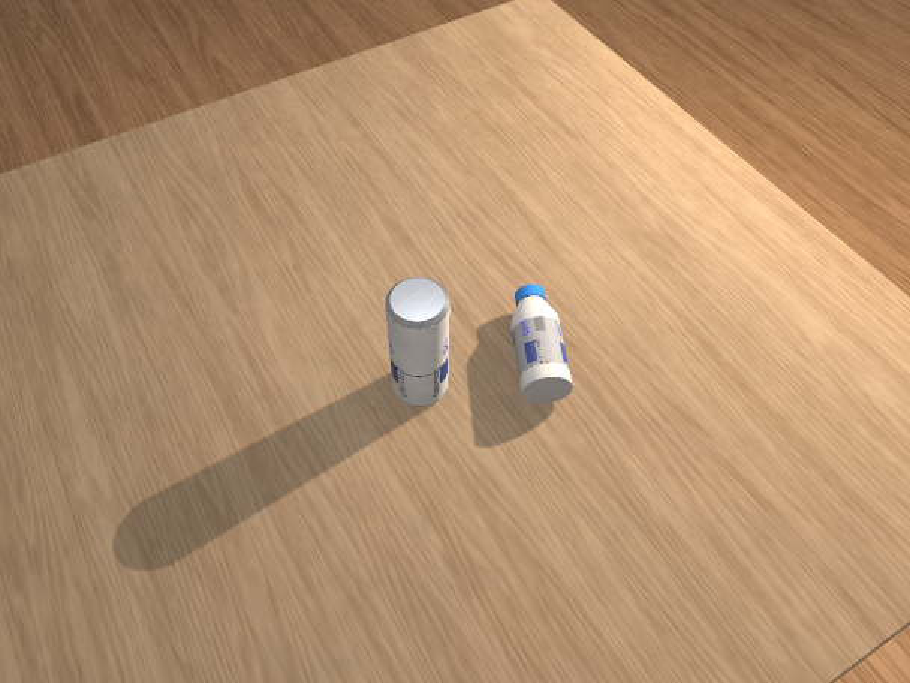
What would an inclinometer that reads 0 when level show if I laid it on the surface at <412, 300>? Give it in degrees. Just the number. 0
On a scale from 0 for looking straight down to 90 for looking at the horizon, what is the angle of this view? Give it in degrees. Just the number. 35
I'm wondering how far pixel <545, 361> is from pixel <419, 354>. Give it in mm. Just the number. 124
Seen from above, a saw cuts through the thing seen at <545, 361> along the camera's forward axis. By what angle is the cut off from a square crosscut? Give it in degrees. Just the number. 85
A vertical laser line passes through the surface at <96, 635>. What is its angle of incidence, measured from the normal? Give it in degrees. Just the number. 0
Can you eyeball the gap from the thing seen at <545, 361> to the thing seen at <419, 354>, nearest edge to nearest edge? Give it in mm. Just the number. 66
